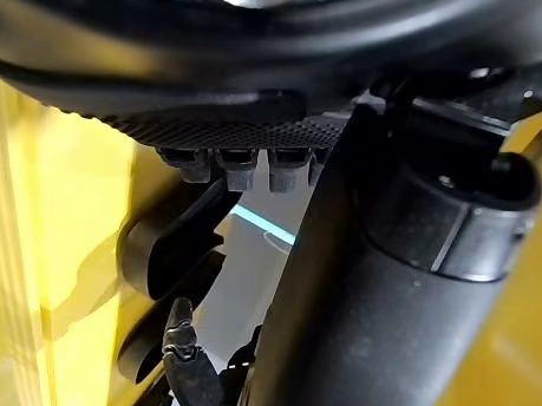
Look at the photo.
Point (x=237, y=145) closer than 0.06 metres to the lens?
(A) Yes (B) No
Answer: (B) No
Point (x=312, y=364) closer than 0.04 metres to the lens?
(A) Yes (B) No
Answer: (B) No
Point (x=320, y=33) closer than 0.069 metres to the lens?
(A) No (B) Yes
Answer: (B) Yes
Point (x=49, y=348) closer than 0.2 metres to the lens?
(A) No (B) Yes
Answer: (A) No
Point (x=472, y=286) closer than 0.1 metres to the lens?
(A) No (B) Yes
Answer: (B) Yes
Point (x=377, y=372) closer than 0.03 metres to the lens?
(A) Yes (B) No
Answer: (B) No
